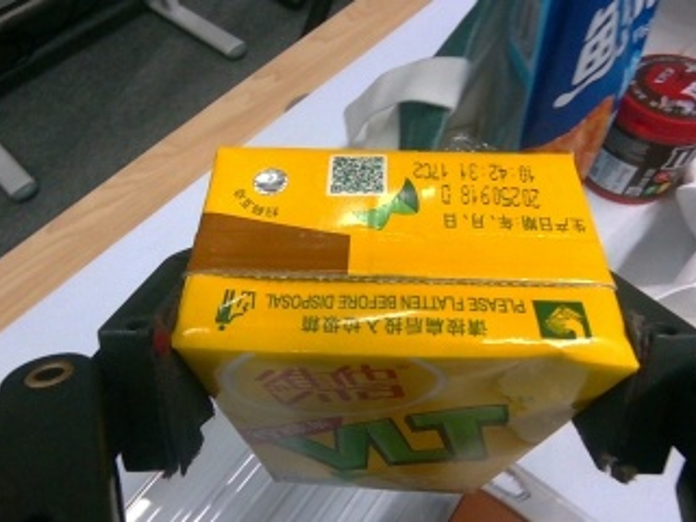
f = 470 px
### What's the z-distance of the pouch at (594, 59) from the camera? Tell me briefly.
It's 20.1 centimeters away.

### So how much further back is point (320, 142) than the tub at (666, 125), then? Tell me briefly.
About 10.8 centimeters further away.

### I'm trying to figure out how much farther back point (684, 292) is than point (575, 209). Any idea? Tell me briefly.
I'd say 12.5 centimeters.

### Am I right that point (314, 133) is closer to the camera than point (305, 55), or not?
Yes

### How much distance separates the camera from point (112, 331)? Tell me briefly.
Its depth is about 6.5 centimeters.

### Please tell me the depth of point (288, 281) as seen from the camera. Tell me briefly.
It's roughly 7.1 centimeters from the lens.

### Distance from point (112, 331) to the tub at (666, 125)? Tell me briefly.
Straight line: 31.2 centimeters.

